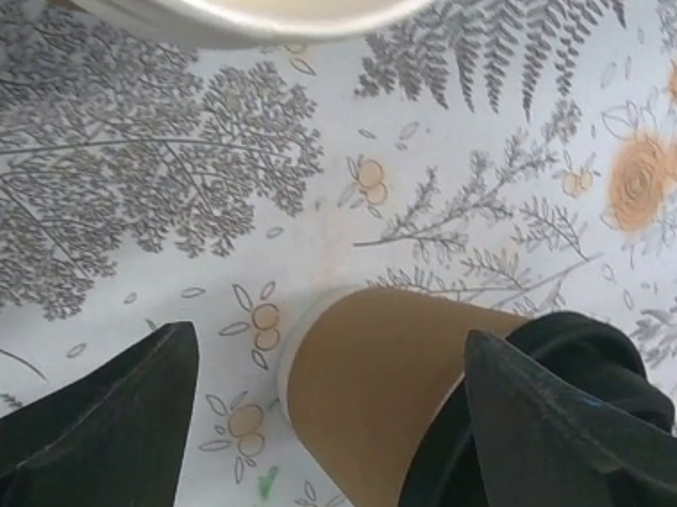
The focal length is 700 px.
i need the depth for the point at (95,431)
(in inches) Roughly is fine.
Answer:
The point at (95,431) appears at a camera distance of 4 in.
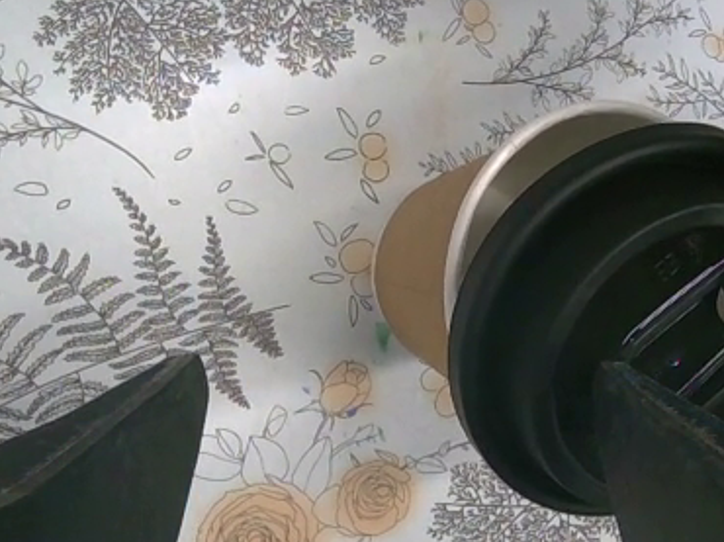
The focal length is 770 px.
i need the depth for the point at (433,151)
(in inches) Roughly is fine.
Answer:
The point at (433,151) appears at a camera distance of 10 in.
